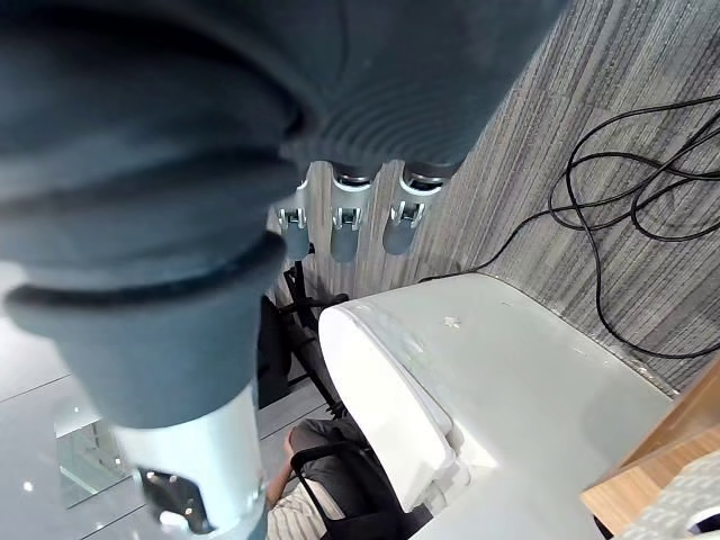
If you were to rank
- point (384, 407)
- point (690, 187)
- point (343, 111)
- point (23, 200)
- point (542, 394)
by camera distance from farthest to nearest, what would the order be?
point (384, 407)
point (542, 394)
point (690, 187)
point (343, 111)
point (23, 200)

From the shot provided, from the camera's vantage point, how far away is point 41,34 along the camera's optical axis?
0.030 m

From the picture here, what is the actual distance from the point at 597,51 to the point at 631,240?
0.935 ft

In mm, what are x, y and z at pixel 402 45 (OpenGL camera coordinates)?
(8, 38, -54)

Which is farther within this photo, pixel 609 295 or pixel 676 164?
pixel 609 295

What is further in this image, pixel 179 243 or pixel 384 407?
pixel 384 407

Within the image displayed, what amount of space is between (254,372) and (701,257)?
2.123ft

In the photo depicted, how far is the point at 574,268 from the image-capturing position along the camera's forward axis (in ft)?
2.084

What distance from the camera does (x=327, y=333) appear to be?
83.8 cm

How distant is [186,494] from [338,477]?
1.150 m

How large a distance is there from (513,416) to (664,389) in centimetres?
28.9

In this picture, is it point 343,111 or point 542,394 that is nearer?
point 343,111

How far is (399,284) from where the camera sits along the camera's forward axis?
1.206m

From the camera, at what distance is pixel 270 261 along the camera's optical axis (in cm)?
6.1

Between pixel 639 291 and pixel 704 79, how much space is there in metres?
0.309

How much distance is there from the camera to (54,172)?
3.8 centimetres

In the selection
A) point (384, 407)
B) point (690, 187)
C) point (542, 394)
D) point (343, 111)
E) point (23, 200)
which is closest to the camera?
point (23, 200)

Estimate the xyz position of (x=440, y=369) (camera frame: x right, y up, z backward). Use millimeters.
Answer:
(158, -153, -597)

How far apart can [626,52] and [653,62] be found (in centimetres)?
3.8

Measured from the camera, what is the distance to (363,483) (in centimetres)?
105.9

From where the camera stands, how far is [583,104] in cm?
52.2

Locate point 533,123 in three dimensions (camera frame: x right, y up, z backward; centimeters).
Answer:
(32.2, 28.2, -59.8)

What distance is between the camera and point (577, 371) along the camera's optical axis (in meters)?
0.610
